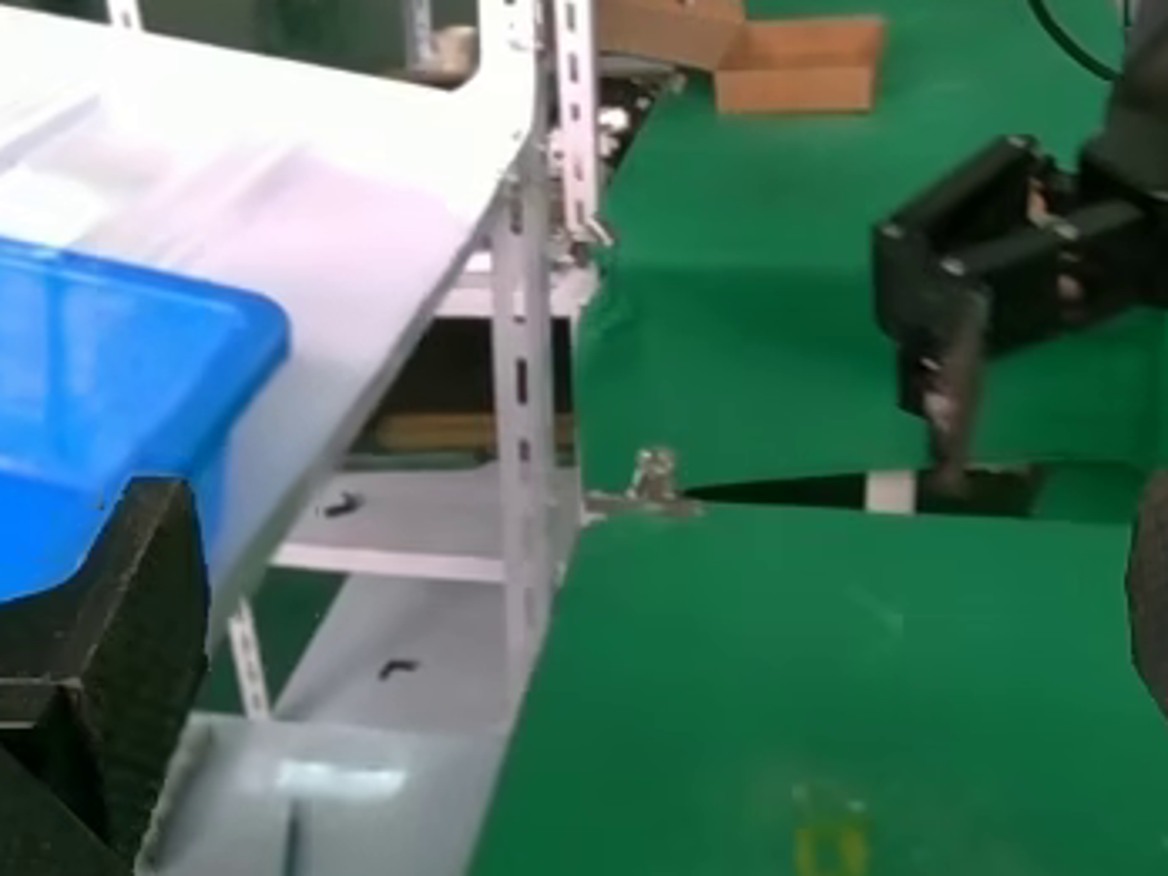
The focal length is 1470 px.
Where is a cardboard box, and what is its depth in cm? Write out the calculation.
Pixel: (803, 65)
Endpoints: (723, 65), (877, 65)
Size in pixels = 877 - 723 = 154 px
Real size: about 17.6 cm
Depth = focal length * real size / size in pixels = 1470 * 17.6 / 154 = 168.0 cm
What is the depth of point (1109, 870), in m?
0.643
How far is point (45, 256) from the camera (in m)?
0.410
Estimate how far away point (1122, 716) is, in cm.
73.0
